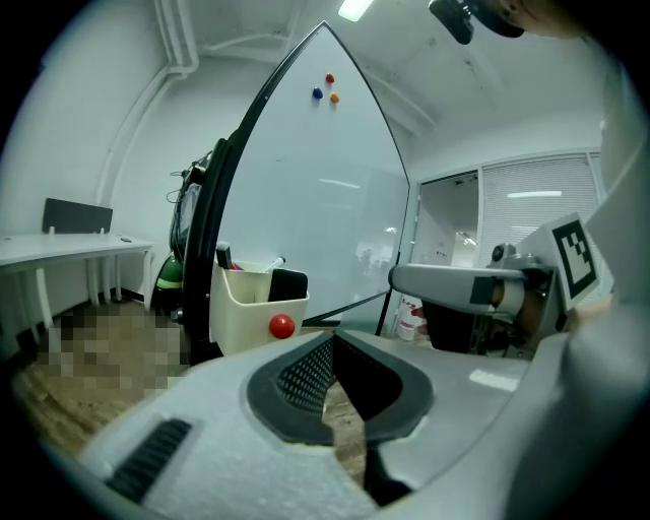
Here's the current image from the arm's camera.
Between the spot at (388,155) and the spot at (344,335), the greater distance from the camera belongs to the spot at (388,155).
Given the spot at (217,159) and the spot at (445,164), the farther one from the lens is the spot at (445,164).
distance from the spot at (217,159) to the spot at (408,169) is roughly 2777 mm
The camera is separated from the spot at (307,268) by 353 mm.
